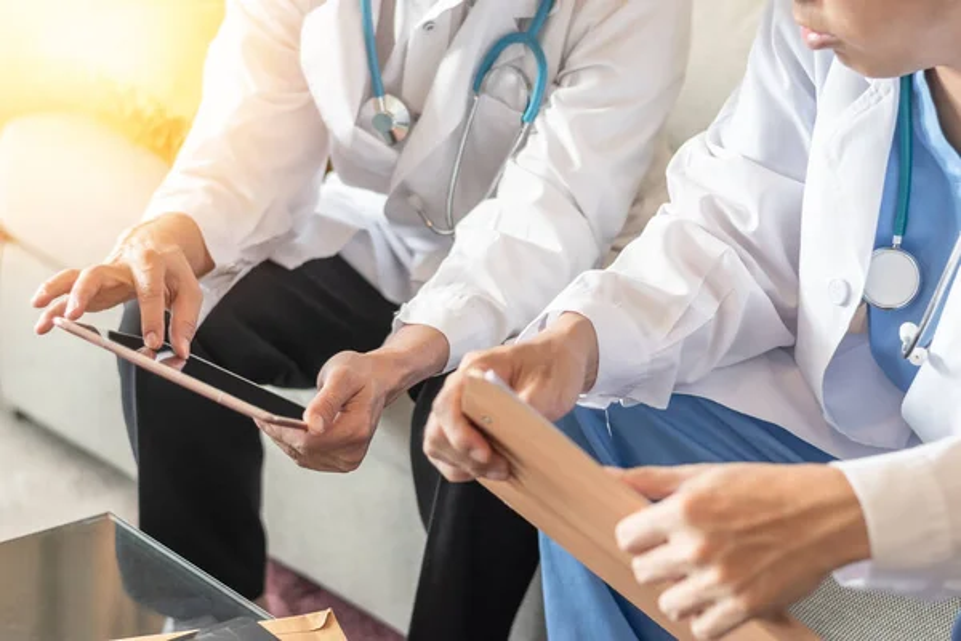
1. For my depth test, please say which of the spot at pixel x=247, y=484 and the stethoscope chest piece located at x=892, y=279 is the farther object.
spot at pixel x=247, y=484
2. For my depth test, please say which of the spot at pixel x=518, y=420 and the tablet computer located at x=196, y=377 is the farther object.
tablet computer located at x=196, y=377
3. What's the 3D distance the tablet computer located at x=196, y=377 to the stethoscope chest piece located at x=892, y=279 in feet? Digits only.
1.8
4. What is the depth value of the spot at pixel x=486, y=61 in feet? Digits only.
5.9
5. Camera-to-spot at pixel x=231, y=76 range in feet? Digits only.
6.2
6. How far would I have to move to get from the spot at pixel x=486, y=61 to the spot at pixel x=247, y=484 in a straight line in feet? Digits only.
1.6
